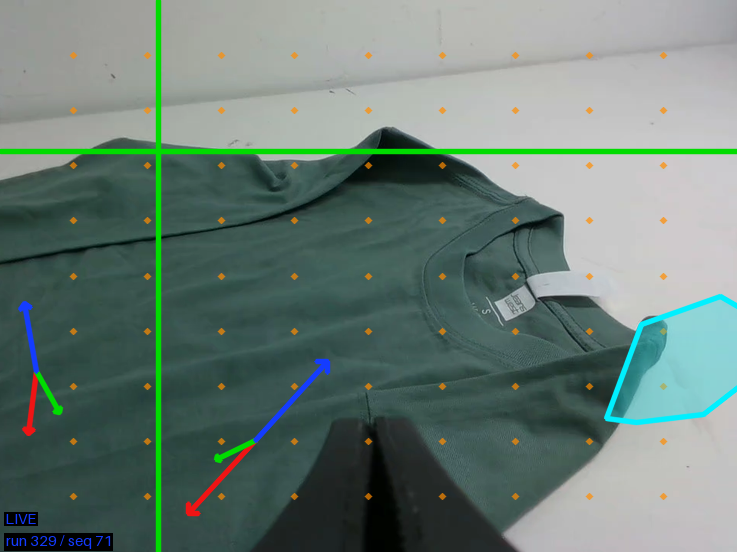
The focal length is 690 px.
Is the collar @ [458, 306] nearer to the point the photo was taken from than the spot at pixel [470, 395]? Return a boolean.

false

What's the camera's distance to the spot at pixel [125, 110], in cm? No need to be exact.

73

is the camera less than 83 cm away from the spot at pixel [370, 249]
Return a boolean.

true

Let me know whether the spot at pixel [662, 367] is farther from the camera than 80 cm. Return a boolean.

false

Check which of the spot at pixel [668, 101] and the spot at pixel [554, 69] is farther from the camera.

spot at pixel [554, 69]

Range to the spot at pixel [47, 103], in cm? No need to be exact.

74

